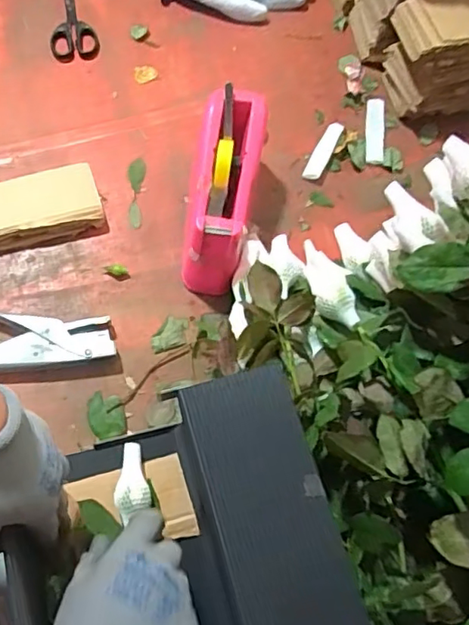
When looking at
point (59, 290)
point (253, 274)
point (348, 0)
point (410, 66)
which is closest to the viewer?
point (253, 274)

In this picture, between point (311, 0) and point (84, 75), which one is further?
point (311, 0)

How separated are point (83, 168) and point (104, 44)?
0.741 feet

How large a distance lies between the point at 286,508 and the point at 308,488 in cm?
2.2

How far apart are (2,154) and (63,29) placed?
0.703 ft

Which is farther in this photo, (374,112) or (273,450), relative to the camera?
(374,112)

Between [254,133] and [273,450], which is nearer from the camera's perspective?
[273,450]

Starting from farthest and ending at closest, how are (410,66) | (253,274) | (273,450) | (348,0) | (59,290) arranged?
(348,0)
(410,66)
(59,290)
(253,274)
(273,450)

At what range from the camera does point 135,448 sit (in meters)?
0.532

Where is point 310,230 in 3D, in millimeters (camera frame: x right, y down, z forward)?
(86, -97, 717)

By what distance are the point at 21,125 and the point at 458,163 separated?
522mm

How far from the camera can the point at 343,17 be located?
84.9 centimetres

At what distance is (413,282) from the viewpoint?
45.3cm

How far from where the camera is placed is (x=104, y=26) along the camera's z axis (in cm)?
78.5

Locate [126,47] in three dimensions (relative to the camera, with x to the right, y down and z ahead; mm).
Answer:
(-153, -363, 788)

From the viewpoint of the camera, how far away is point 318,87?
80.2cm

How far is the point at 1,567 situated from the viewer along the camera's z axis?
0.503 m

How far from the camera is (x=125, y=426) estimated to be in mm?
585

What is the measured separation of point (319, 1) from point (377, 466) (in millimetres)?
695

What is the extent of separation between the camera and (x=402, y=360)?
523 millimetres

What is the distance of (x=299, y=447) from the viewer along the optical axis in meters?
0.413

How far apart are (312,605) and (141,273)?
15.99 inches

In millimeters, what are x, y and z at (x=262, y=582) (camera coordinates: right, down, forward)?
(18, 189, 388)
